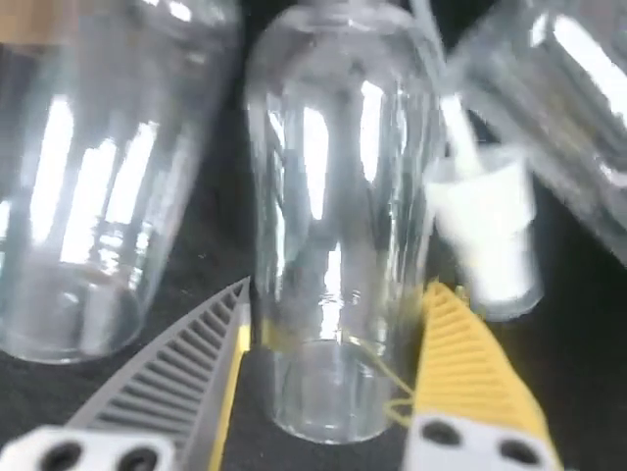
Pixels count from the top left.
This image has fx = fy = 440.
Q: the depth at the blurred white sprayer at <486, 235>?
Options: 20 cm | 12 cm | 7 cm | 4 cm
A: 12 cm
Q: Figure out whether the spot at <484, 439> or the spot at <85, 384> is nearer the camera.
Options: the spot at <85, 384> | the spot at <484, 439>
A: the spot at <484, 439>
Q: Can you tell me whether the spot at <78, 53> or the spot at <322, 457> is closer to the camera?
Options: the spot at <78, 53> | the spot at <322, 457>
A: the spot at <78, 53>
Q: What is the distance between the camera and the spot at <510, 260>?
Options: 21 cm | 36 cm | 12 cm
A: 12 cm
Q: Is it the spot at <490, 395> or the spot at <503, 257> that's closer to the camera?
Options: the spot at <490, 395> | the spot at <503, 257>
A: the spot at <490, 395>
